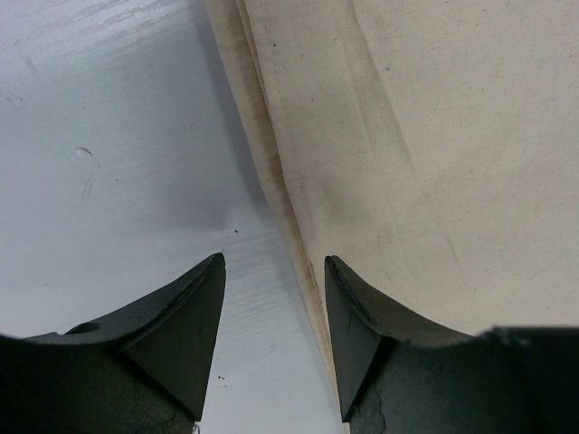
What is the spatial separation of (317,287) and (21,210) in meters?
0.14

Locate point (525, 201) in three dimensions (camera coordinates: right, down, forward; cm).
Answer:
(12.3, -1.0, 18.3)

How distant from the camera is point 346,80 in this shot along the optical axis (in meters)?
0.13

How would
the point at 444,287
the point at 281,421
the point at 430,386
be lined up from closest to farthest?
the point at 430,386 < the point at 444,287 < the point at 281,421

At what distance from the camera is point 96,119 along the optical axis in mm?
128

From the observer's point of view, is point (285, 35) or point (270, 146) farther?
point (270, 146)

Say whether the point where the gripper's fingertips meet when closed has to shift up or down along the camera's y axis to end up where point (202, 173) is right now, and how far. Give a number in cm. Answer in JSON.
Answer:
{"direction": "up", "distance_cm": 3.7}

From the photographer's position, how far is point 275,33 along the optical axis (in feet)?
0.40

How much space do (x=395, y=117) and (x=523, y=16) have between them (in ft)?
0.19

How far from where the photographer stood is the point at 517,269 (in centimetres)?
21.3

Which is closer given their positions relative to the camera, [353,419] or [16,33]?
[353,419]

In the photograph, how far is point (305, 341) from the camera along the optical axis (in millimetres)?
220

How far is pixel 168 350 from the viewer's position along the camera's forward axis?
8.1 centimetres

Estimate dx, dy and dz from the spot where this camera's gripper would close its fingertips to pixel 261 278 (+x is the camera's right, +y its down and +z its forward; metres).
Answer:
(-0.008, 0.012, 0.035)

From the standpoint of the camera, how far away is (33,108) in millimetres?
122

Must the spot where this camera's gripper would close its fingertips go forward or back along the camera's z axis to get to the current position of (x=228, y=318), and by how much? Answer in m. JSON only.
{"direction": "forward", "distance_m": 0.048}

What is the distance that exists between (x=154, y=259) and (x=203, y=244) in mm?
24

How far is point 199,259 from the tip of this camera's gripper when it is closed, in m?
0.04

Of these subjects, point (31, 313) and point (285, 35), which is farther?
point (31, 313)

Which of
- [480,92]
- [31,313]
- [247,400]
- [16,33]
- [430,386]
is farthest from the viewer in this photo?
[247,400]

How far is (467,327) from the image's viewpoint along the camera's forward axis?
0.786ft

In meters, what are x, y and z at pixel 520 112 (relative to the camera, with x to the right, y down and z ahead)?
(0.102, -0.047, 0.153)

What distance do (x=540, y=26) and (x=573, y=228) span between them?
123 mm

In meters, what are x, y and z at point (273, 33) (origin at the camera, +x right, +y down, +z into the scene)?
(-0.005, -0.064, 0.120)

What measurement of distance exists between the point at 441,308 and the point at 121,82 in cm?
21.1

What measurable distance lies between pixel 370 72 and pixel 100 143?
10.5cm

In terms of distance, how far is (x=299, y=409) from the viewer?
266 mm
